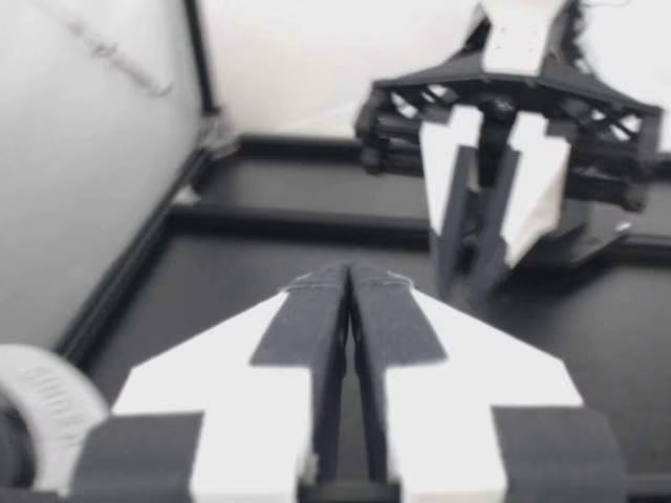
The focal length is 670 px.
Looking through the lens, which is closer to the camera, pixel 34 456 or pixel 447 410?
pixel 447 410

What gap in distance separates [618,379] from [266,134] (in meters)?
0.423

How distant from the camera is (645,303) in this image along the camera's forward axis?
542 millimetres

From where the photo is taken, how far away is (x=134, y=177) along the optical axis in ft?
2.026

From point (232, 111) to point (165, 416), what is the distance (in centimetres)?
71.2

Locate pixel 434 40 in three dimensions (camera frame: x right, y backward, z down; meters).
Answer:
(0.082, -0.708, -0.219)

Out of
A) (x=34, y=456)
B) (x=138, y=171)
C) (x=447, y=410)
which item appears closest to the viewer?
(x=447, y=410)

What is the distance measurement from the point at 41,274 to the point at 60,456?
381 millimetres

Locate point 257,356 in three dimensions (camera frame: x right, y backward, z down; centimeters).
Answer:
(-1.1, -7.3, 1.2)

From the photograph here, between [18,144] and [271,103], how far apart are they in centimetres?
31.8

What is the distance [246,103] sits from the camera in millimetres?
755

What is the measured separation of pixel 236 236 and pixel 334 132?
18.6cm

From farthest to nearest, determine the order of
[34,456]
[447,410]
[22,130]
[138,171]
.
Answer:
[138,171] > [22,130] > [34,456] > [447,410]

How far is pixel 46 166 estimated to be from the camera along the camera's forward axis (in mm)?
521

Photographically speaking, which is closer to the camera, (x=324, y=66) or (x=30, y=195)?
(x=30, y=195)

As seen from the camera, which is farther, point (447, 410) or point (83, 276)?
point (83, 276)

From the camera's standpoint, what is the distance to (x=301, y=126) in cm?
76.5

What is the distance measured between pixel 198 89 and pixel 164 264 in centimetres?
19.8

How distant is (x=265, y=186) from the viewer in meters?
0.666

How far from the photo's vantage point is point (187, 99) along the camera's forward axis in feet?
2.216

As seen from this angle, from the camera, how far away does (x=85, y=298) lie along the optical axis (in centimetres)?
57.0

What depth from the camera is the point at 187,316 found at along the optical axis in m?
0.554

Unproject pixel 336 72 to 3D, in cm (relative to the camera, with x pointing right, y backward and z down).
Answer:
(-2.3, -73.5, -19.2)
